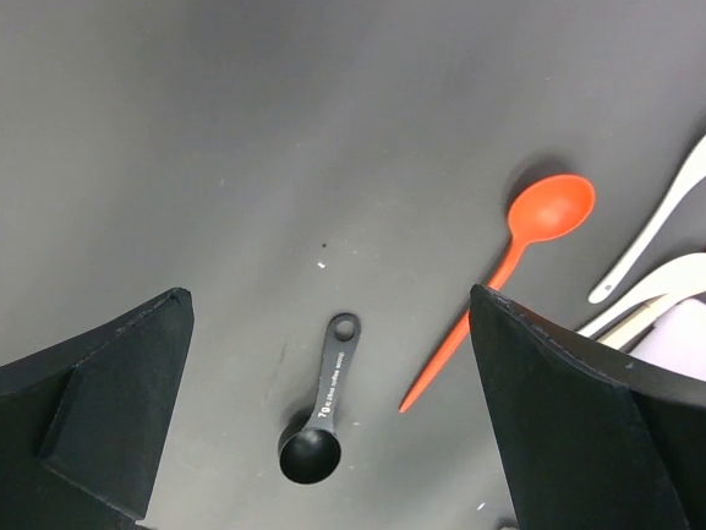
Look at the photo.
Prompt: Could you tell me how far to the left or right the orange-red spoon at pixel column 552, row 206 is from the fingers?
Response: Right by 0.115 m.

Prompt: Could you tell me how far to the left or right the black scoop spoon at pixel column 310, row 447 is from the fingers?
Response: Left by 0.010 m.

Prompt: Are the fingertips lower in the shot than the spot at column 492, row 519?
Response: No.

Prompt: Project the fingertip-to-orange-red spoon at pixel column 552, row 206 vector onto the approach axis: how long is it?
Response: About 0.090 m.

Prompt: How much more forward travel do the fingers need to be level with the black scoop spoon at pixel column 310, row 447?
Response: About 0.008 m.

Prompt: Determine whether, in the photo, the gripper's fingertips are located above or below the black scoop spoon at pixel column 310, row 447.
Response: Above.

